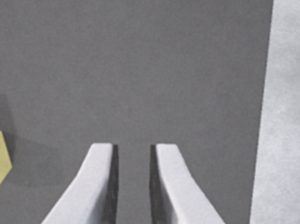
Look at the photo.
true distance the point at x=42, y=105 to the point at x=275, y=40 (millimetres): 924
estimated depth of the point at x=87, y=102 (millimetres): 191
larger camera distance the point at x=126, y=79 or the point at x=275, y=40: point at x=275, y=40
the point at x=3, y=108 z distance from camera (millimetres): 190
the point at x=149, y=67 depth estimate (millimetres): 182
